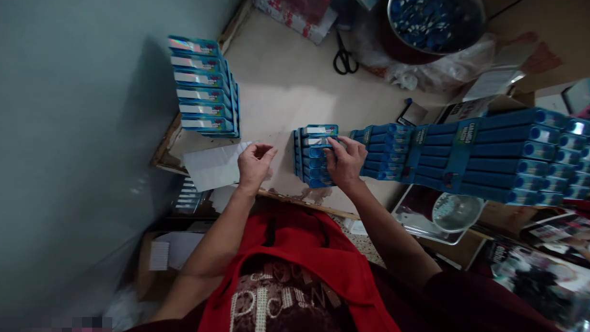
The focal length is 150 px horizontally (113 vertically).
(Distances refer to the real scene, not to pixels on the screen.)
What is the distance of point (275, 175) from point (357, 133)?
14.83 inches

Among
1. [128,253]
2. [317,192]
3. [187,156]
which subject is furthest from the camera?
[128,253]

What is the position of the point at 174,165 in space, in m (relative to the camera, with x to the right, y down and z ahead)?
(-0.388, 0.000, 0.504)

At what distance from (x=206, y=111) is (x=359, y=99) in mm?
529

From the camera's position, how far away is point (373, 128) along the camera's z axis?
1.477 feet

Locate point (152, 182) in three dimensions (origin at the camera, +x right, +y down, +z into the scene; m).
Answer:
(-0.555, 0.084, 0.615)

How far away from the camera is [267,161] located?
33.5 cm

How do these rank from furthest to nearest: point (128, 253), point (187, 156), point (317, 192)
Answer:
point (128, 253), point (317, 192), point (187, 156)

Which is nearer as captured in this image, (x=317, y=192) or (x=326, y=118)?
(x=326, y=118)

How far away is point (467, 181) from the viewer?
0.297 metres

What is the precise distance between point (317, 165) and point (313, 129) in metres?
0.117

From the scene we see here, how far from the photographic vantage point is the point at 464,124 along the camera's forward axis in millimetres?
302

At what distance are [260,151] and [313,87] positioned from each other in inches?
14.93

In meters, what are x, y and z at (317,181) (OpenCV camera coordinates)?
(0.060, 0.055, 0.392)

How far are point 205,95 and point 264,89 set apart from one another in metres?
0.250

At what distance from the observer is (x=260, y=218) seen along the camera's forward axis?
630 millimetres

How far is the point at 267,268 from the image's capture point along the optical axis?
215 millimetres

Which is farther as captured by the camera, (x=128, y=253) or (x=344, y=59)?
(x=128, y=253)

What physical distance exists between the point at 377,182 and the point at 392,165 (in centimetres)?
27.5

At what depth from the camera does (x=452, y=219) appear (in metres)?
0.692

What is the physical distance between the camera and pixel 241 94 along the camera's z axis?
476mm

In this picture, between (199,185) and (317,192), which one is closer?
(199,185)

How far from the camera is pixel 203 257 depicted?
280mm
